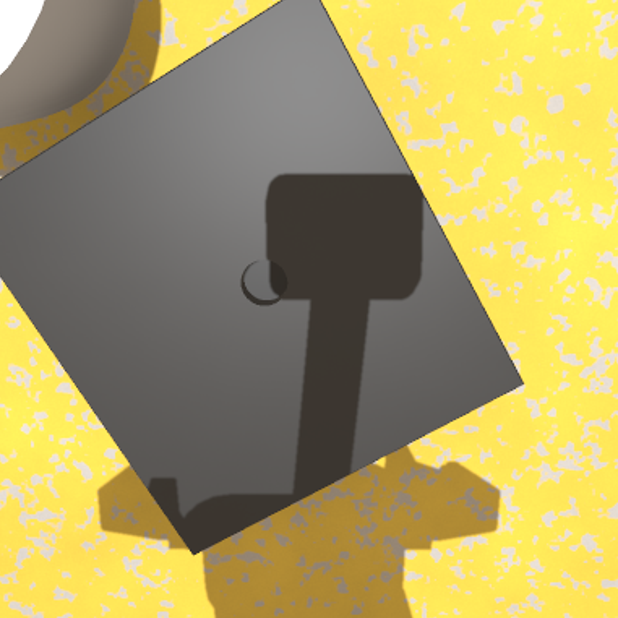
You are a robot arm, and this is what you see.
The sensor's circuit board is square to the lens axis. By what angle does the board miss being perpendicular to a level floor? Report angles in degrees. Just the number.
77
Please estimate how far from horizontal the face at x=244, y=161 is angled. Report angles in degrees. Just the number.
0
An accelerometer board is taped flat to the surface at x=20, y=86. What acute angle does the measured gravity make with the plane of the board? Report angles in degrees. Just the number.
3
